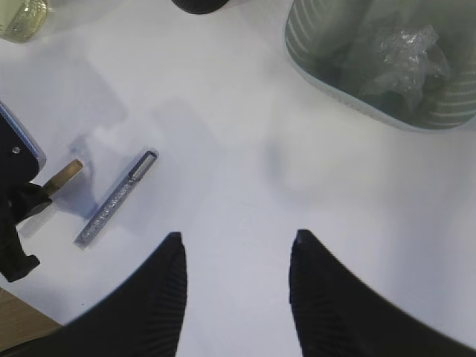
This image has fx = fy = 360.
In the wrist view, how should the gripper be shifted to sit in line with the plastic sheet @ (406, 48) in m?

right by 0.141 m, then up by 0.036 m

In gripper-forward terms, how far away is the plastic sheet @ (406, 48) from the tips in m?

roughly 0.204 m

